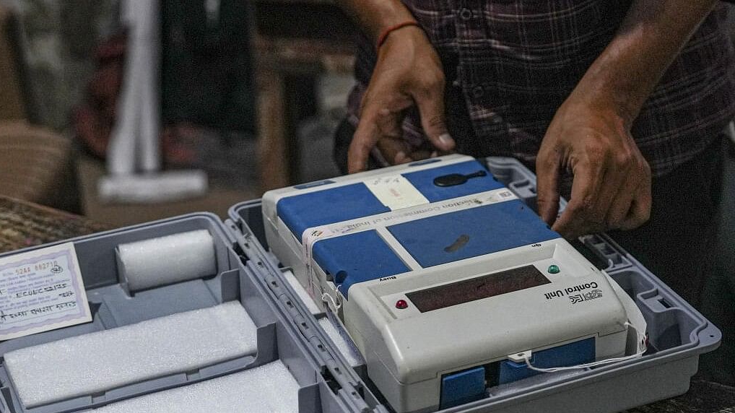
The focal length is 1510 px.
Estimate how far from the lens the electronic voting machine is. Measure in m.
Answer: 1.33 m from the camera.
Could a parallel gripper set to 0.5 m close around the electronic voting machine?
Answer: yes
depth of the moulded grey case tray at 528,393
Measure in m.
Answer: It's 1.25 m away.
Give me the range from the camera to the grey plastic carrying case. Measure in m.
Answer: 1.36 m.
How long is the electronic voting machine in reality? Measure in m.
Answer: Somewhere around 0.35 m.
